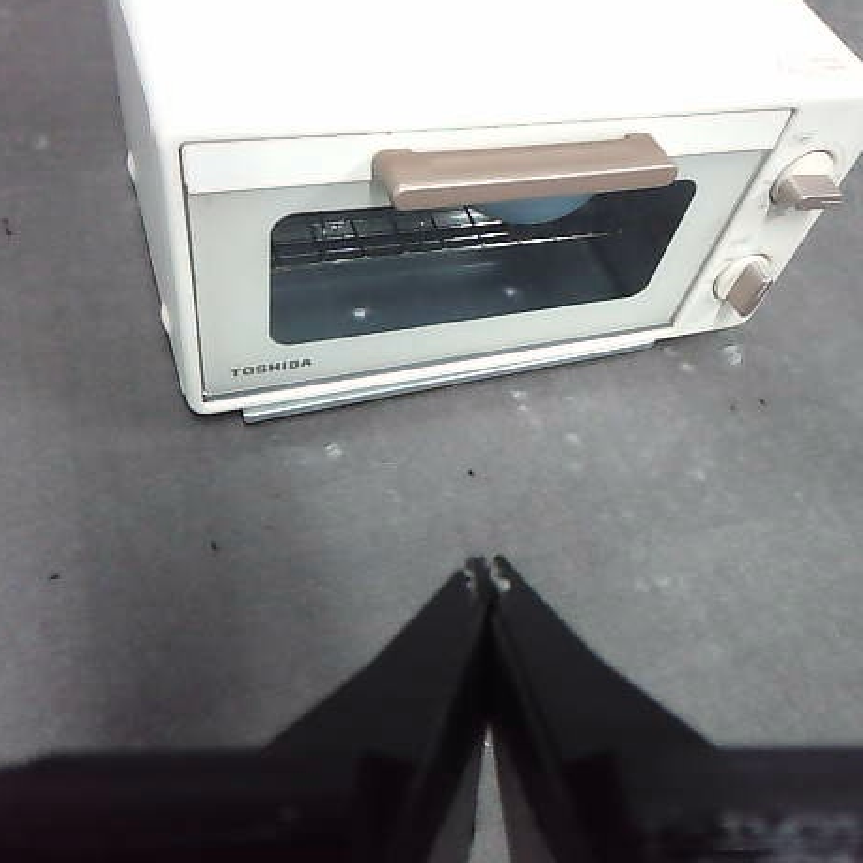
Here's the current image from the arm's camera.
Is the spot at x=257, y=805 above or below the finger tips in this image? below
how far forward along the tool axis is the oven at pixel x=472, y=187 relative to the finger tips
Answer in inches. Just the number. 9.9
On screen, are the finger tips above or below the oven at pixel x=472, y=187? below
